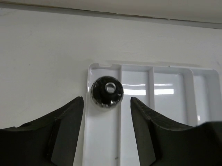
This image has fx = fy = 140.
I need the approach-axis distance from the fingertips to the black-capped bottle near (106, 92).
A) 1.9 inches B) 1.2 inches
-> A
